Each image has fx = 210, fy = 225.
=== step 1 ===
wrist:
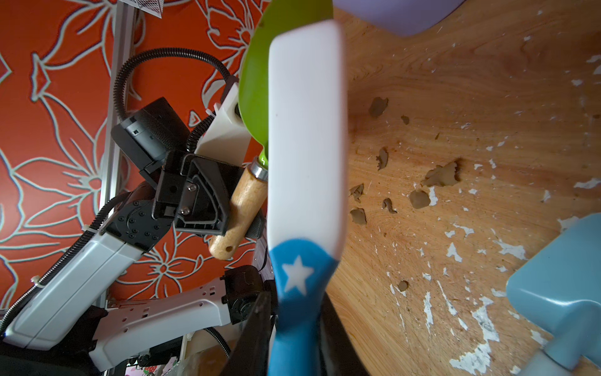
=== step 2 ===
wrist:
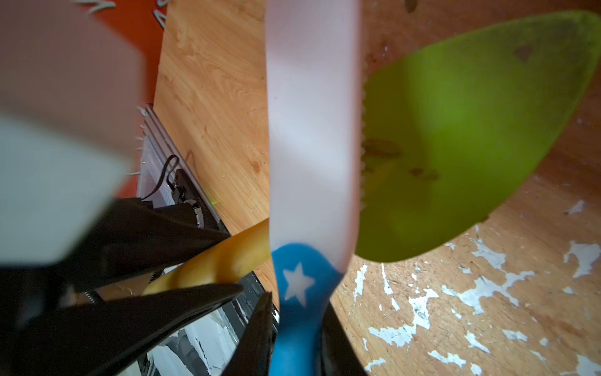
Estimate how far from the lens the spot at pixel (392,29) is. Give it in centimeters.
~15.7 cm

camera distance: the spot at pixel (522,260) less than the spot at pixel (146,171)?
Yes

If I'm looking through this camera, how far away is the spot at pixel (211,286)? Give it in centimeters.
~10.0 cm

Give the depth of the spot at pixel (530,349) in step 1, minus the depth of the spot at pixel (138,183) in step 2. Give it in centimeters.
-44.6 cm

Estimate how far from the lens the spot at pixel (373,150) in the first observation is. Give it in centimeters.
~31.8 cm

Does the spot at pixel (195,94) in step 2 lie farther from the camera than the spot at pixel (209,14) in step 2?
Yes

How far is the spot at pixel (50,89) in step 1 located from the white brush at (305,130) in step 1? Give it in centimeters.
~68.7 cm

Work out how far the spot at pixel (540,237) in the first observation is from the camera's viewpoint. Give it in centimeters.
~15.9 cm

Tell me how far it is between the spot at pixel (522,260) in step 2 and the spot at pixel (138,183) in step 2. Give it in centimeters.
~75.4 cm

